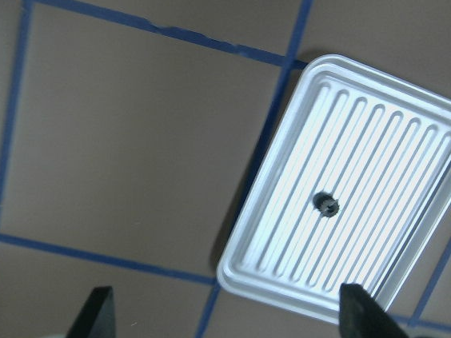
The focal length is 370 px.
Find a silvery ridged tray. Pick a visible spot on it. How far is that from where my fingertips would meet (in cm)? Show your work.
Where the fingertips would meet: pixel (224, 293), depth: about 16.0 cm
Silvery ridged tray: pixel (275, 288), depth: about 39.8 cm
Ahead = object depth - fingertip depth = 39.8 - 16.0 = 23.8 cm
Right of the fingertips: about 7.3 cm
Down from the fingertips: about 8.0 cm
Distance = sqrt(ahead^2 + right^2 + down^2) = sqrt(23.8^2 + 7.3^2 + 8.0^2) = 26.1 cm
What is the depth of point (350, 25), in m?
0.33
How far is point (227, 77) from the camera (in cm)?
33.5
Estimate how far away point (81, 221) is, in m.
0.36
